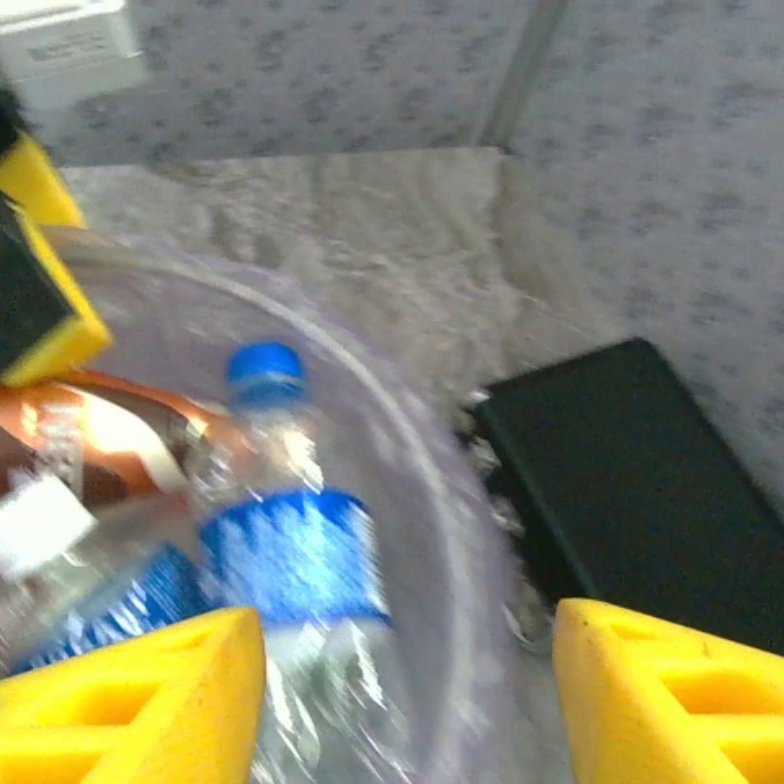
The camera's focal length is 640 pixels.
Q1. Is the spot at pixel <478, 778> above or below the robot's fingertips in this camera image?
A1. below

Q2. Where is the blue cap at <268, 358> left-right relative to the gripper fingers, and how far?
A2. left: 5.1 cm

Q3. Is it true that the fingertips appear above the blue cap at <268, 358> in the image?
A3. no

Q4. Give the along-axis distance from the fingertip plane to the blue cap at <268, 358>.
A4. around 15.4 cm

